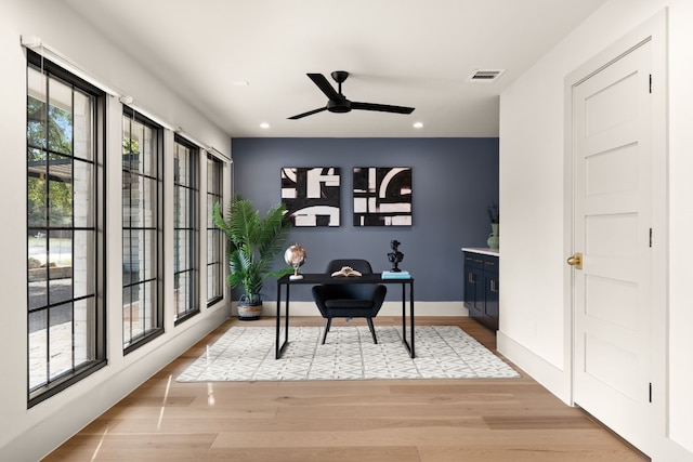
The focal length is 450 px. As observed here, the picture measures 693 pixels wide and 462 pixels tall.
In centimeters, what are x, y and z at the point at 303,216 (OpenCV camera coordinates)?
(-59, -19, 621)

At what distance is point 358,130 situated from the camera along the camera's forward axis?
5.79 meters

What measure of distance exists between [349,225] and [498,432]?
13.0ft

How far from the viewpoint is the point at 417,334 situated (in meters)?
5.05

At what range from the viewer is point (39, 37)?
7.68 feet

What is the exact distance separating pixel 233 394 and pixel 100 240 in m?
1.39

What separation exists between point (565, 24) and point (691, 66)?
1.08m

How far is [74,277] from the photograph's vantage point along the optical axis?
278cm

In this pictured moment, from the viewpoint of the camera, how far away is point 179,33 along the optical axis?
2.97m

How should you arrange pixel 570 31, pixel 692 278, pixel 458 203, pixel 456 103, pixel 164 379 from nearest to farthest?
pixel 692 278 → pixel 570 31 → pixel 164 379 → pixel 456 103 → pixel 458 203

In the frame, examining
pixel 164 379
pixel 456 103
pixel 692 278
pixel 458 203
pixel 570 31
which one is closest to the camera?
pixel 692 278

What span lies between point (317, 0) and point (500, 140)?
2.37 m

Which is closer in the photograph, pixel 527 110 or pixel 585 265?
pixel 585 265

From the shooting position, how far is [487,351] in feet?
14.1

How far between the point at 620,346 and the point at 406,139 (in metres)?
4.30

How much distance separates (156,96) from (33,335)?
7.27 feet

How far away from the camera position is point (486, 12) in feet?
8.88

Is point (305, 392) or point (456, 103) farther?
point (456, 103)

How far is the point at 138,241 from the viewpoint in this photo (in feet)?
12.0

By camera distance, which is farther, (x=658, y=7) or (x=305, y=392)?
(x=305, y=392)

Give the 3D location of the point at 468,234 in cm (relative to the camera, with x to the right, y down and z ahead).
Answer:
(170, 5, 630)

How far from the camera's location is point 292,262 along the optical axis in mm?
4230

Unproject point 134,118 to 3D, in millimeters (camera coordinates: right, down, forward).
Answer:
(-1675, -891, 3564)
